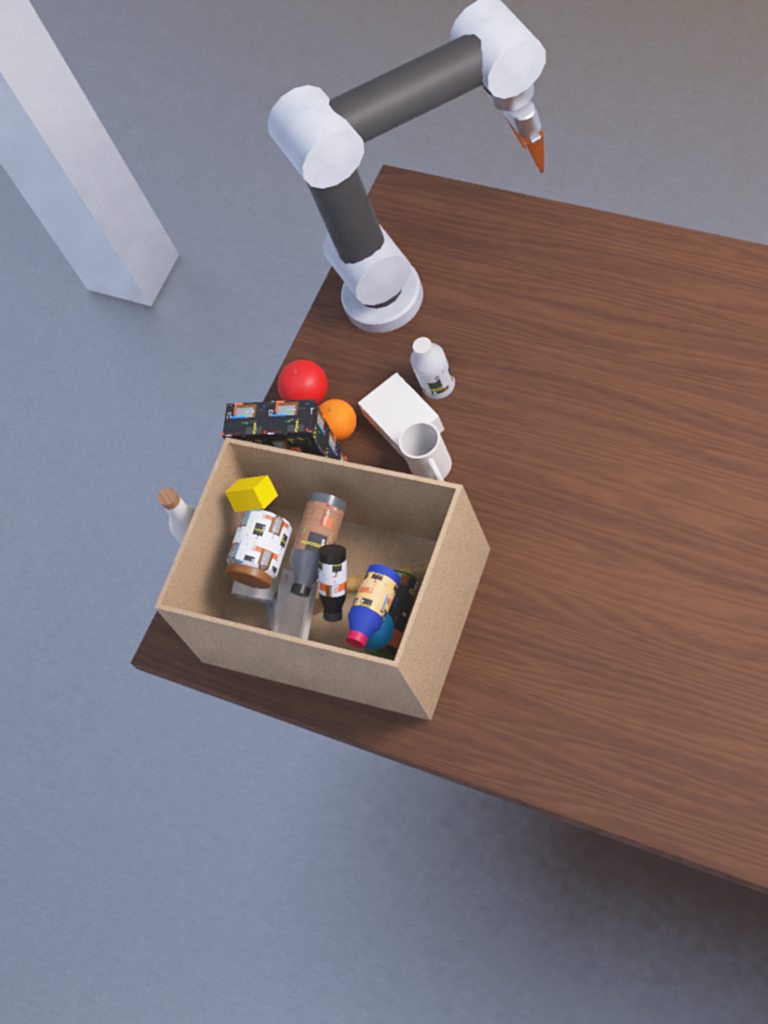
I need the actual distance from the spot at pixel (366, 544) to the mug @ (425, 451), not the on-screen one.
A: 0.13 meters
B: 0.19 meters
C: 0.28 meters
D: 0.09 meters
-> B
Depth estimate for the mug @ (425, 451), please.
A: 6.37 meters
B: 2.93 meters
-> B
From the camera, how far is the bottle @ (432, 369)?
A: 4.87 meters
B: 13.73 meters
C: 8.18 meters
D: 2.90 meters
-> D
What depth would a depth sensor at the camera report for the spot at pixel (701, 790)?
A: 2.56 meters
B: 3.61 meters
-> A
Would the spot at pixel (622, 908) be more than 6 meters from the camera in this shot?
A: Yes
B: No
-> B
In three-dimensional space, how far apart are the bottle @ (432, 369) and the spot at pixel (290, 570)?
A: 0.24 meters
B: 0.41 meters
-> B
